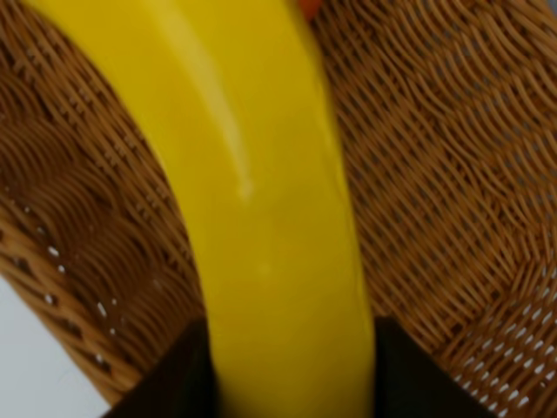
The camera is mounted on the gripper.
- What's the 3D distance point (480, 55) to point (344, 63)? Give it in metres.
- ~0.058 metres
- I'm trying to figure out if point (45, 379) or point (61, 309) is closer to the camera. Which?
- point (61, 309)
- How far from the camera would you say point (344, 63) is? Give it in metres.
- ~0.240 metres
